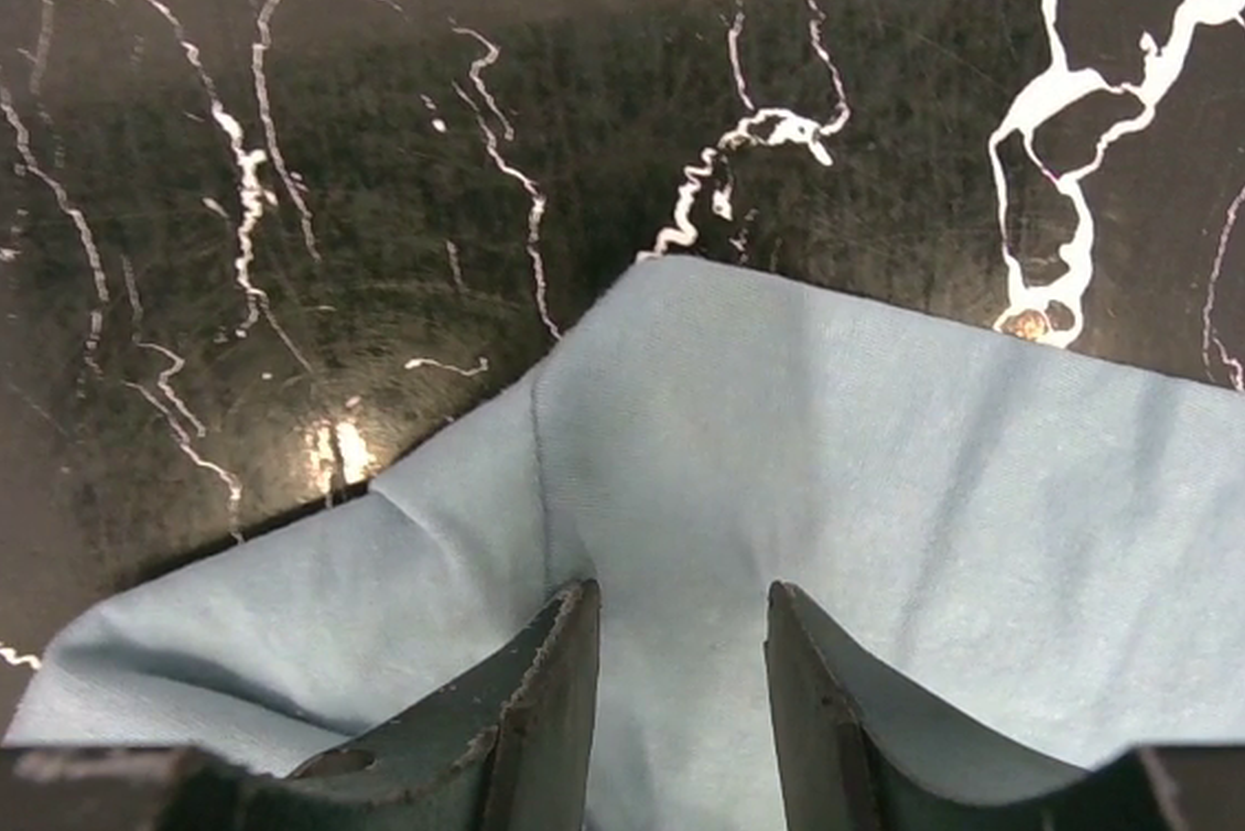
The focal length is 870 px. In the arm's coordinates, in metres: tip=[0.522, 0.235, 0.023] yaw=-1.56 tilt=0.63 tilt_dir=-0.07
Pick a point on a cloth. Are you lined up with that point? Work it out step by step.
Cloth: pixel (1105, 554)
Going straight down, the gripper lands at: (677, 591)
Gap right in the image ≈ 0.081 m
Gap up in the image ≈ 0.003 m
Image right, in the arm's axes = (cos(yaw), sin(yaw)) = (cos(-1.56), sin(-1.56)) = (0.011, -1.000)
Image up, in the arm's axes = (-sin(yaw), cos(yaw)) = (1.000, 0.011)
Move = gap right × image right + gap up × image up = 0.081 × (0.011, -1.000) + 0.003 × (1.000, 0.011) = (0.004, -0.081) m
Target = tip + move = (0.522, 0.235) + (0.004, -0.081) = (0.526, 0.154) m
Distance to move = √(0.004² + (-0.081)²) = 0.081 m
Lined up (within 0.02 m)? 0.081 ≥ 0.02, so no
